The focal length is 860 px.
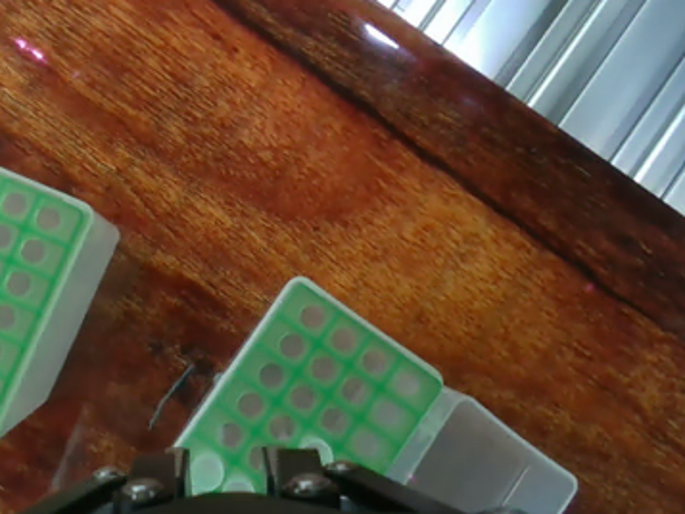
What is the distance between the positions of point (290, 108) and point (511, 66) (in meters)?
0.142

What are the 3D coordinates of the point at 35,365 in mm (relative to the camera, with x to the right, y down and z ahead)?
(-150, 53, 413)

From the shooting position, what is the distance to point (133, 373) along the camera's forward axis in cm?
52.6

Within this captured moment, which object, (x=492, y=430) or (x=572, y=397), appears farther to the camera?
(x=572, y=397)

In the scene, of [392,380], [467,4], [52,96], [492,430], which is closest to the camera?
[392,380]

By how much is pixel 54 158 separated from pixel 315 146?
0.164 metres

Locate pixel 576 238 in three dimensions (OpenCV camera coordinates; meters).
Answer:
(0.144, -0.012, 0.559)

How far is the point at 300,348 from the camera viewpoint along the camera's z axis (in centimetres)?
40.4

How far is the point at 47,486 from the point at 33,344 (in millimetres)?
163

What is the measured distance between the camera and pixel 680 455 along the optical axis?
561 mm

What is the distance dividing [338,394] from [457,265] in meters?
0.173

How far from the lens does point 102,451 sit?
52.2 cm

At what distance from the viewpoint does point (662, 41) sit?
22.51 inches

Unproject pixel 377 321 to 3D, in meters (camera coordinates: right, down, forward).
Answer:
(0.021, 0.040, 0.543)

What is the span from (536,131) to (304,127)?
5.72 inches

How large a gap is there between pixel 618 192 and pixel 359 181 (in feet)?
0.528

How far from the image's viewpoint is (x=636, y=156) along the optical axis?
0.567m

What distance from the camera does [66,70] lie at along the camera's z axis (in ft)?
1.726

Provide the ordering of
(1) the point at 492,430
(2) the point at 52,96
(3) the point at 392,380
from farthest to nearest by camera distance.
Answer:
(2) the point at 52,96
(1) the point at 492,430
(3) the point at 392,380

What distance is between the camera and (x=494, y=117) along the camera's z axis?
1.824 ft

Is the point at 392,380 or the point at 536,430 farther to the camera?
the point at 536,430

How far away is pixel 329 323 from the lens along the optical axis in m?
0.406

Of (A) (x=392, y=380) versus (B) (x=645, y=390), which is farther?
(B) (x=645, y=390)
